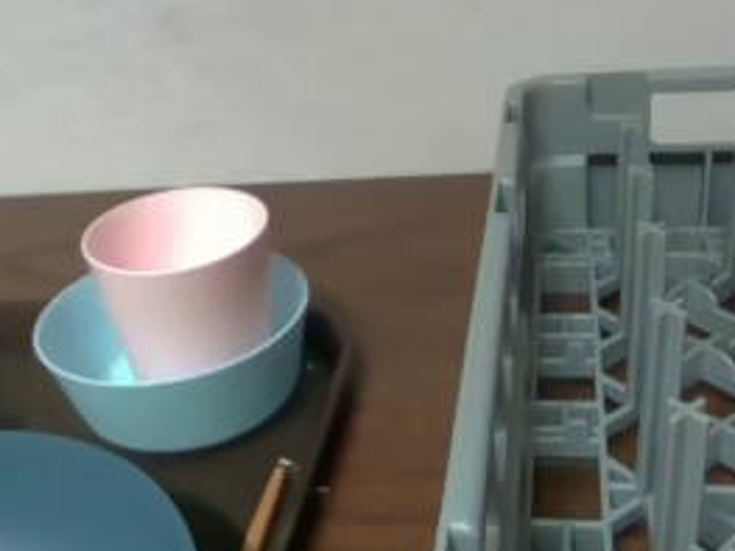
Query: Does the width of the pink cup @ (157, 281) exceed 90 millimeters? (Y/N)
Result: N
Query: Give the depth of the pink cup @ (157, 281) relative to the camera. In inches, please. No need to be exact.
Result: Maybe 13 inches.
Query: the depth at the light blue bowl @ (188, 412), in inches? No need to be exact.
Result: Maybe 14 inches.
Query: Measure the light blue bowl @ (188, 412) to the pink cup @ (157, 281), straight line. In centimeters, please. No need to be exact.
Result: They're about 6 centimeters apart.
